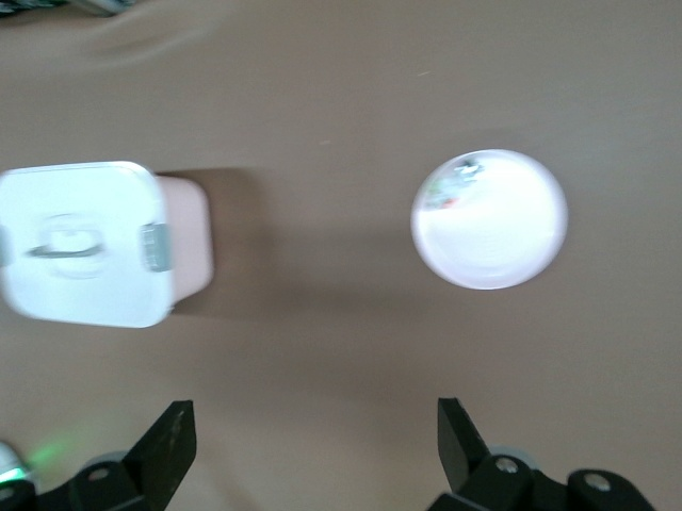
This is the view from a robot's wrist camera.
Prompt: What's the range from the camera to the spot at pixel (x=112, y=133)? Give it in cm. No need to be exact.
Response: 75

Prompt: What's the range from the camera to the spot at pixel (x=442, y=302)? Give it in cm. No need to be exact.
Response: 59

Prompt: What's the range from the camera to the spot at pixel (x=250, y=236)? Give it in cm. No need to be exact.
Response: 68

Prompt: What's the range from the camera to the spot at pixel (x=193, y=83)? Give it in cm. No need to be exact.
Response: 67

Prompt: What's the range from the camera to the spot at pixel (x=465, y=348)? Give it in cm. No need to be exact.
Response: 59

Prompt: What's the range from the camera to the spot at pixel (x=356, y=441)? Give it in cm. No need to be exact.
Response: 68

